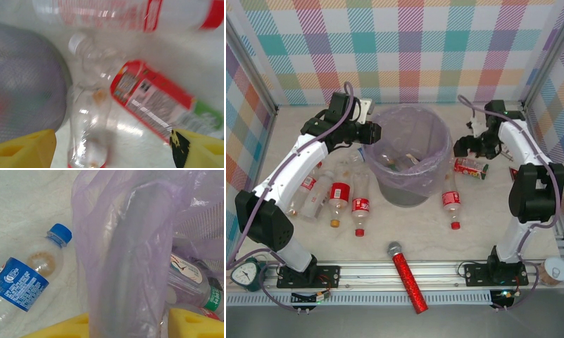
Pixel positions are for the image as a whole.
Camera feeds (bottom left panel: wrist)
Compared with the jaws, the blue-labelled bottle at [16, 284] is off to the left.
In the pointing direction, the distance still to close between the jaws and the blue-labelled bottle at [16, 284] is 13.1 cm.
